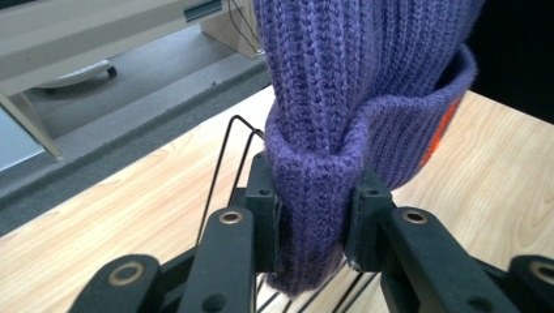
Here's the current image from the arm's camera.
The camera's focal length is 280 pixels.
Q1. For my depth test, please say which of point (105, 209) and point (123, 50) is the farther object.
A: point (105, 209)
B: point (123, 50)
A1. B

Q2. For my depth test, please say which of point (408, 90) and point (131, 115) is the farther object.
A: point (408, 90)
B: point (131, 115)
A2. B

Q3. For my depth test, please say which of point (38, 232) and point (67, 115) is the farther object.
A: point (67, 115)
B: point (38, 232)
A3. A

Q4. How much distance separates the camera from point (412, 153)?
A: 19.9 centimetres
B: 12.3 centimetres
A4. B

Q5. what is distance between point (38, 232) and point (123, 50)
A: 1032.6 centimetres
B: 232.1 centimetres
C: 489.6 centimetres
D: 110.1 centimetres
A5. D

